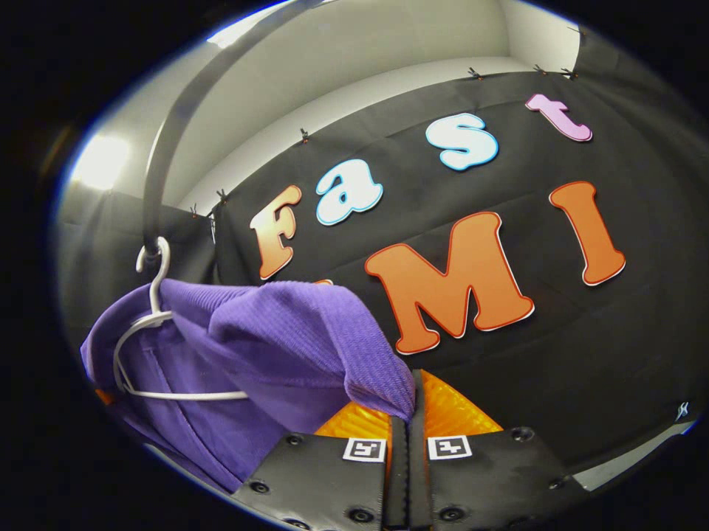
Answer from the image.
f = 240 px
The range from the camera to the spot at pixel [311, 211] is 80.4 centimeters.
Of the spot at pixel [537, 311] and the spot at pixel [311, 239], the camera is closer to the spot at pixel [537, 311].
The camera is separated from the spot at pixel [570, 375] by 36.3 centimeters.
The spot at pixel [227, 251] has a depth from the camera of 94.0 centimeters.
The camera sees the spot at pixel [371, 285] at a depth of 64.3 centimeters.
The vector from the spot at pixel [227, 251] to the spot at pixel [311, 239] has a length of 45.6 centimeters.
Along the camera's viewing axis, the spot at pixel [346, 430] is 7.7 centimeters out.
